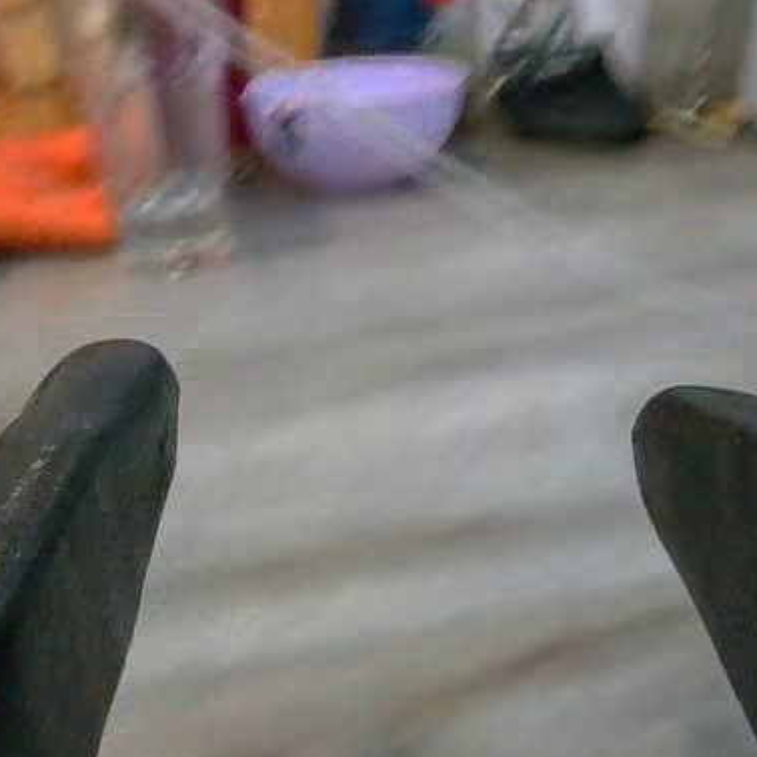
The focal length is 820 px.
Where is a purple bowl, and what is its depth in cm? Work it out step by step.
Position in the image: (325, 119)
Edges: (249, 125), (455, 125)
Apparent span = 455 - 249 = 206 px
Actual span ~ 13.3 cm
Distance from the camera = focal length * actual span / apparent span = 820 * 13.3 / 206 = 52.9 cm
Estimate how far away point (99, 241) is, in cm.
46.0
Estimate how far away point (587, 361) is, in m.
0.32
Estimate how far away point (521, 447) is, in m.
0.28
